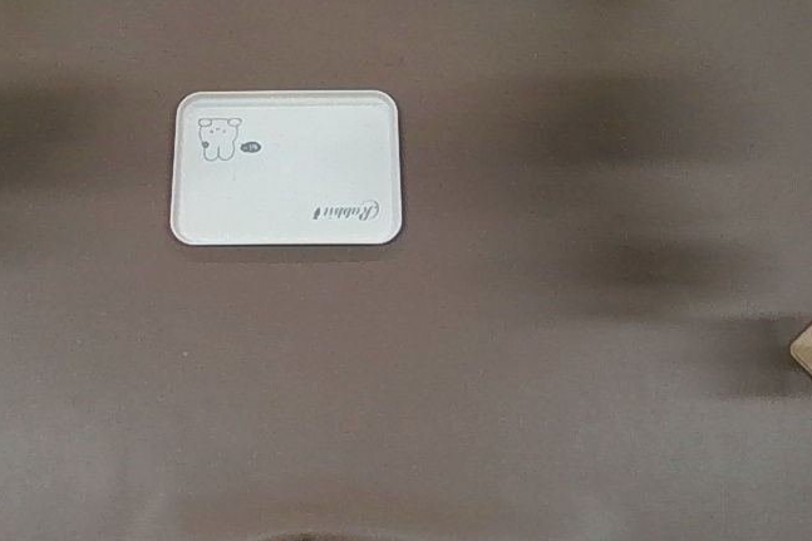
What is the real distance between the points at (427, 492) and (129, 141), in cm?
59.3
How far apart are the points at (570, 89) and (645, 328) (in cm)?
33.6
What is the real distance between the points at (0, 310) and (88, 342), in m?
0.124
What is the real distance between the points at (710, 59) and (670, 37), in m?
0.063
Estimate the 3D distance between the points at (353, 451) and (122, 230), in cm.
41.0
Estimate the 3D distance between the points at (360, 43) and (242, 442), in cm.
56.8
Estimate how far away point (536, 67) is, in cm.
117.0
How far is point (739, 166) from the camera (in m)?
1.117
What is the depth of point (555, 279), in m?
1.069
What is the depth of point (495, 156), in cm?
113.2
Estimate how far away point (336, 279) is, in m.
1.070
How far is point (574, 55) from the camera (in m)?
1.176
